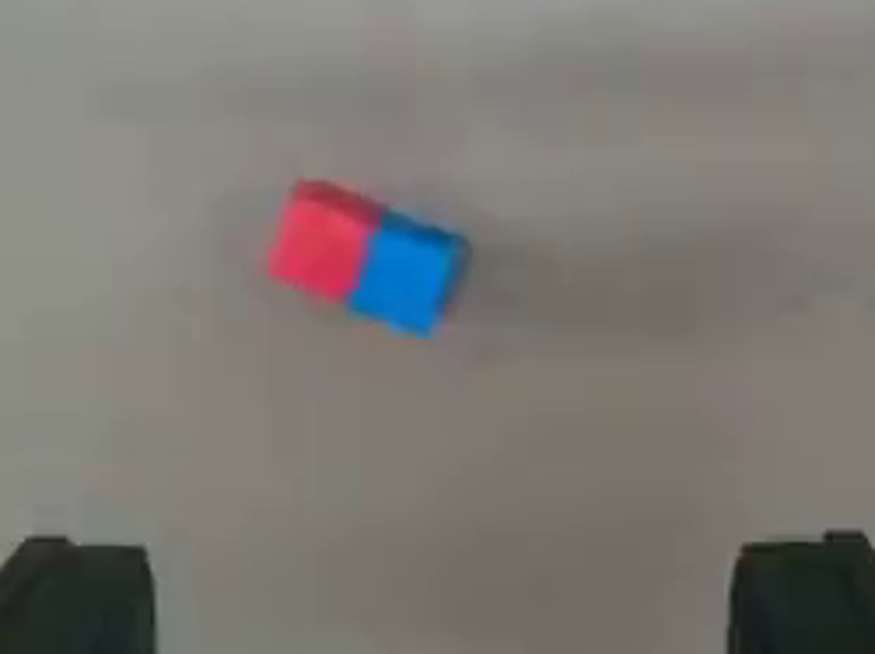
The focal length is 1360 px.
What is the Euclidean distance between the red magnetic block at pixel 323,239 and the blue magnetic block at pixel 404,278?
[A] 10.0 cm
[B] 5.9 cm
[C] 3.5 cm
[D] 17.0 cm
[C]
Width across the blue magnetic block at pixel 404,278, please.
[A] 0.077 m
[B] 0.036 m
[B]
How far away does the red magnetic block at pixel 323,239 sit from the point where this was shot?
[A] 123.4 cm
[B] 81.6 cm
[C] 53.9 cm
[C]
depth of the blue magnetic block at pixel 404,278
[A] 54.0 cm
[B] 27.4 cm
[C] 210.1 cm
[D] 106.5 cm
[A]
